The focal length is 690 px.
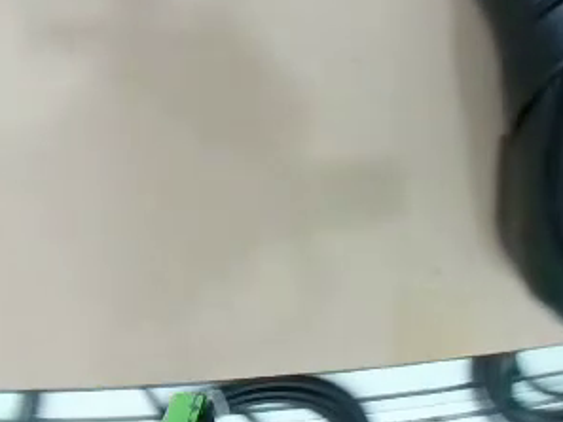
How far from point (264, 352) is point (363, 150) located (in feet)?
0.372

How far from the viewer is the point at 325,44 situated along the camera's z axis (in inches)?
11.50

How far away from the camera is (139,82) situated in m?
0.292

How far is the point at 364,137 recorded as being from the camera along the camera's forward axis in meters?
0.307

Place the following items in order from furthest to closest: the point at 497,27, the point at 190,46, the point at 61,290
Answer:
the point at 61,290 > the point at 190,46 > the point at 497,27

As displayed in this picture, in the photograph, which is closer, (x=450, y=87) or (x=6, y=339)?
(x=450, y=87)

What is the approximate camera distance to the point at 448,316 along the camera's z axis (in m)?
0.340

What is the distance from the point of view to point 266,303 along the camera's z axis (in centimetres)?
33.1

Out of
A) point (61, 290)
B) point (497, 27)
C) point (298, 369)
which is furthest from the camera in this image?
point (298, 369)

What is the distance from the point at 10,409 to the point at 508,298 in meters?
0.389

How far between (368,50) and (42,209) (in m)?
0.165

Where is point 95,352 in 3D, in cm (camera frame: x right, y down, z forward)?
(-9.5, 7.1, 33.4)

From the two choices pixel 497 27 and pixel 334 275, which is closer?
pixel 497 27

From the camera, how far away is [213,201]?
0.312 meters

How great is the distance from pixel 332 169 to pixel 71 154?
0.119 m

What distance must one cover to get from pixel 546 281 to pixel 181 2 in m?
0.193

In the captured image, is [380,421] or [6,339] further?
[380,421]

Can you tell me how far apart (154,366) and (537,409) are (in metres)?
0.353

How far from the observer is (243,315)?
0.332 metres

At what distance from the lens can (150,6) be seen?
11.11 inches

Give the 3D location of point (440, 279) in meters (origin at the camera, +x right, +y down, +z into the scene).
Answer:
(0.079, 0.034, 0.333)

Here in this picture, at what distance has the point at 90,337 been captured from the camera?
0.331 meters

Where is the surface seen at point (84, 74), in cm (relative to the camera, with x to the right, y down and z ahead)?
(-8.7, -5.9, 28.9)
